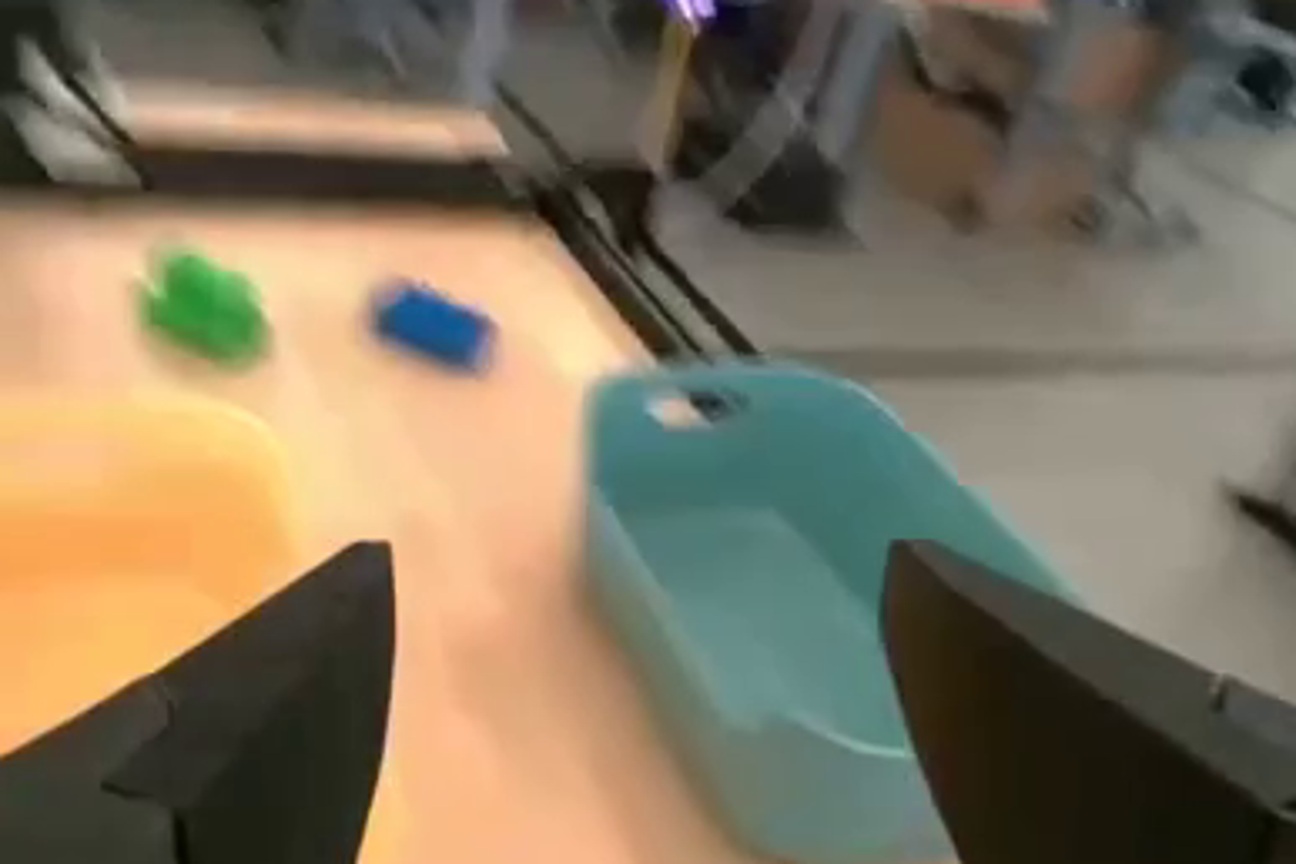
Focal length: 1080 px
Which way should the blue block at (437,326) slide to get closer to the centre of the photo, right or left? Right
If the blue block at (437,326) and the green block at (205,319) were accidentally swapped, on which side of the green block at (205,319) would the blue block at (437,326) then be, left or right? Left
